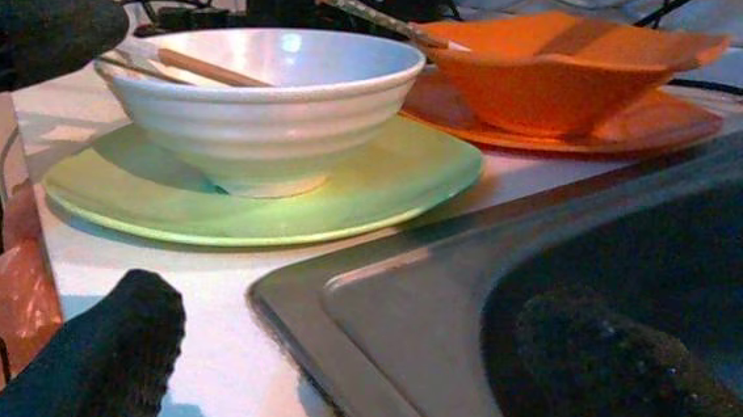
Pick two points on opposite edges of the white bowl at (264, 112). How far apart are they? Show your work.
True size ≈ 12.0 cm
Opposite edges: (126, 112), (395, 112)
Apparent size = 395 - 126 = 269 px
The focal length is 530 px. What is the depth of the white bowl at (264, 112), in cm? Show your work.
Depth = focal length × true size / apparent size = 530 × 12.0 / 269 = 23.6 cm
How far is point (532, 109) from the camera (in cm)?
32.9
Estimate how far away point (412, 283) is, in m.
0.21
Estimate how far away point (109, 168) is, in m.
0.28
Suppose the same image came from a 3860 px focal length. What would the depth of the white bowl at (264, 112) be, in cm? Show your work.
Depth = focal length × true size / apparent size = 3860 × 12.0 / 269 = 172.2 cm
